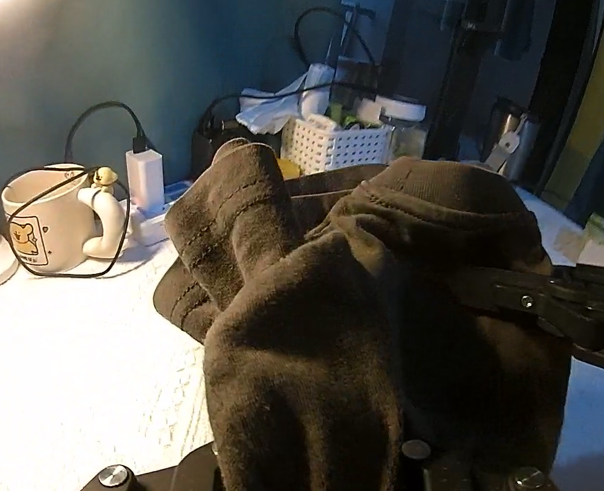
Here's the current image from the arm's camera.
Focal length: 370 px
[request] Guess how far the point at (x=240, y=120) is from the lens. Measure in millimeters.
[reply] 382
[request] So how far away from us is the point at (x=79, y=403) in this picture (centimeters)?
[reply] 20.3
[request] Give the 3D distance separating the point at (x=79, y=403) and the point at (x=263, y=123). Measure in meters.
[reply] 0.316
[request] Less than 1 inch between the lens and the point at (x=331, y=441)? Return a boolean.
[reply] false
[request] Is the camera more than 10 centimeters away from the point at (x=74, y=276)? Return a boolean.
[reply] true
